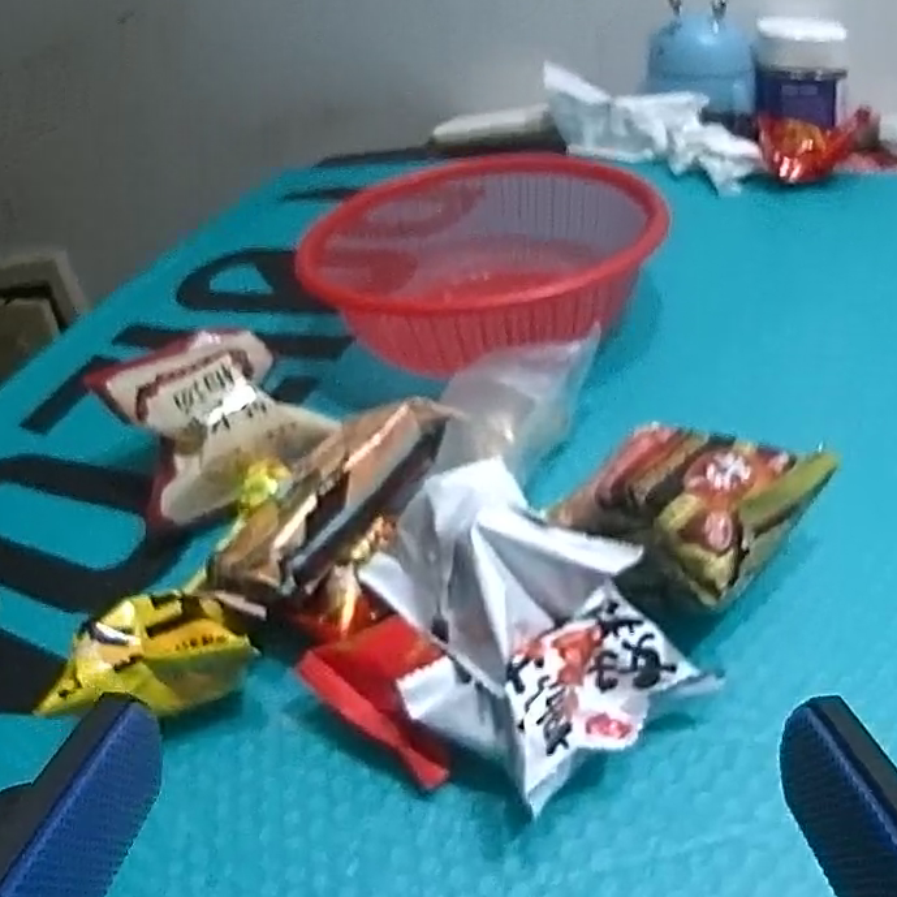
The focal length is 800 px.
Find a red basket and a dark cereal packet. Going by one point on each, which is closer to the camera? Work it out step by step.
Red basket: at (457, 262), depth ≈ 45.0 cm
Dark cereal packet: at (710, 508), depth ≈ 21.1 cm
Depths: 21.1 < 45.0
Closer: dark cereal packet
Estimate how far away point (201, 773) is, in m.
0.231
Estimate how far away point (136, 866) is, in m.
0.207
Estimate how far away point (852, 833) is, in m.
0.085
